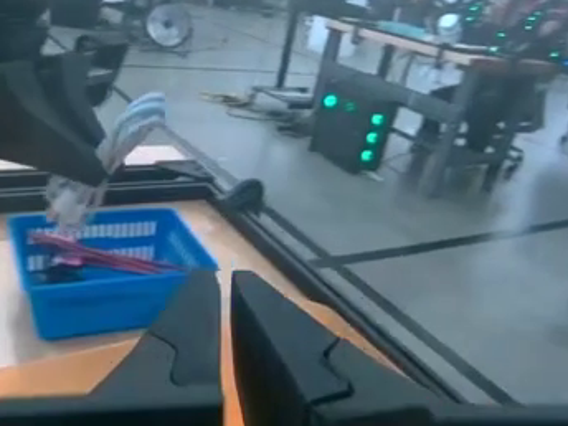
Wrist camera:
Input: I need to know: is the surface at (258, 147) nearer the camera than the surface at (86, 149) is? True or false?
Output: False.
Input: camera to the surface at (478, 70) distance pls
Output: 10.5 feet.
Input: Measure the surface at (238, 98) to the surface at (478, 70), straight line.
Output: 6.1 feet.
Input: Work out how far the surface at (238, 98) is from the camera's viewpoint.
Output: 14.3 feet.
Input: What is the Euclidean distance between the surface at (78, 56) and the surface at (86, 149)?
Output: 0.2 feet.
